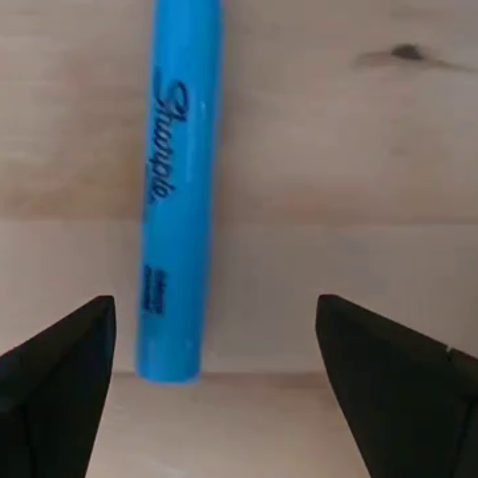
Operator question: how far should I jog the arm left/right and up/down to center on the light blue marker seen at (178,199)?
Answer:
left: 0.011 m; up: 0.029 m
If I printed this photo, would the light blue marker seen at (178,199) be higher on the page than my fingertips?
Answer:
yes
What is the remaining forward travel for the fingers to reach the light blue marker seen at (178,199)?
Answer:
0.008 m
